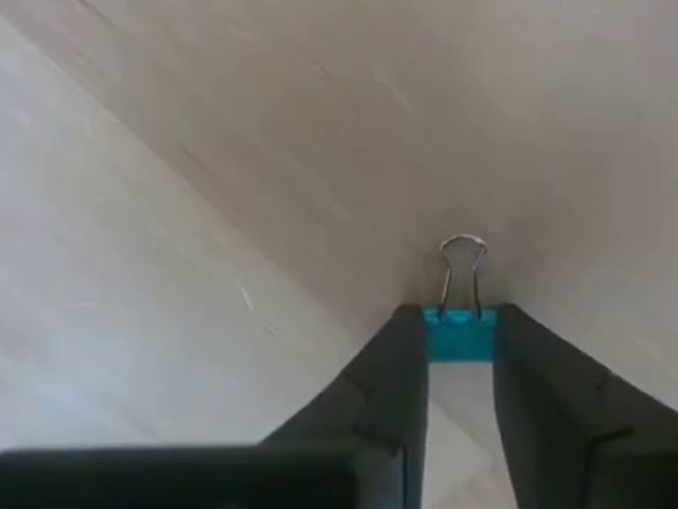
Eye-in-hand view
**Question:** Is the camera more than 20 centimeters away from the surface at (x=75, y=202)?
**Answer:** no

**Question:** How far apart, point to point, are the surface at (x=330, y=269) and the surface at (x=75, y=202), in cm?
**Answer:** 4.4 centimeters

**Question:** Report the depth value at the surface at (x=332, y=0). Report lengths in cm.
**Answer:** 8.3 centimeters

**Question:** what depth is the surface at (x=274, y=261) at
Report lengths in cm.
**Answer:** 9.9 centimeters

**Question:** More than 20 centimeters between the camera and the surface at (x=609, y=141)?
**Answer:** no

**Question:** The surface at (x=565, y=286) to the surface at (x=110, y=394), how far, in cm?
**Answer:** 8.8 centimeters

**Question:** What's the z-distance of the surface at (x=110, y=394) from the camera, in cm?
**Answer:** 11.1 centimeters

